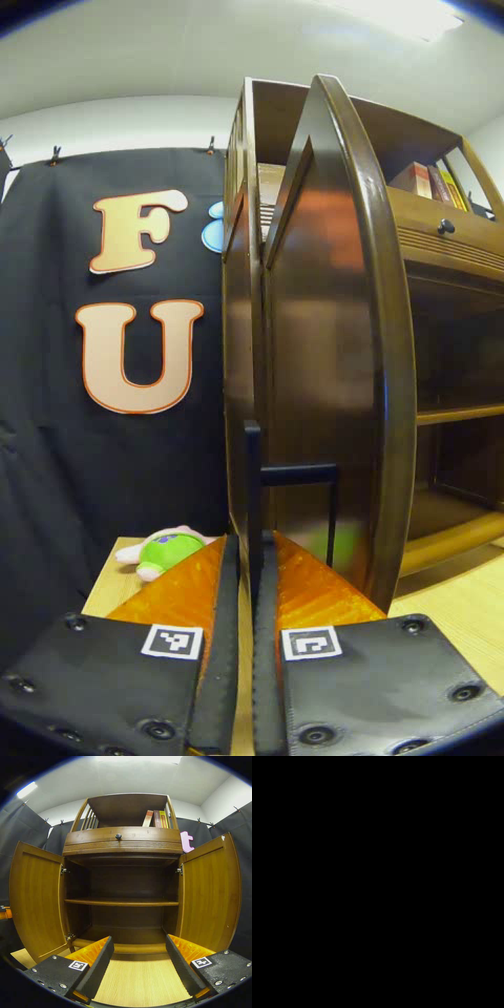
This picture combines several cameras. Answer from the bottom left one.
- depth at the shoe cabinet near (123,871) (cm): 84.5
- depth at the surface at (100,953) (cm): 9.7
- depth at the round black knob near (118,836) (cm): 44.6
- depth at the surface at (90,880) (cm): 85.2
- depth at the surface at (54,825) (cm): 113.8
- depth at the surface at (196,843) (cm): 92.7
